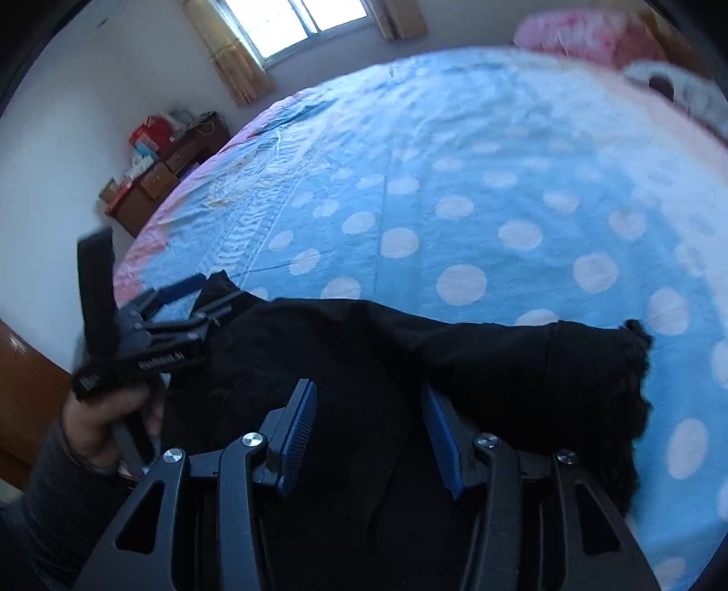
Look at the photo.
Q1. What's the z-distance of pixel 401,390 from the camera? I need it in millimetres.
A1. 125 mm

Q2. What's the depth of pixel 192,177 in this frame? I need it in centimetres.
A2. 64.5 cm

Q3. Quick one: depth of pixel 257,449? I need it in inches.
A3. 2.8 in

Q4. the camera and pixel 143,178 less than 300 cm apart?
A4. yes

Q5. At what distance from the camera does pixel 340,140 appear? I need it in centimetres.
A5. 38.2 cm

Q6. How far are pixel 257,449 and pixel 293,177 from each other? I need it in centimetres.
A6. 38.3 cm

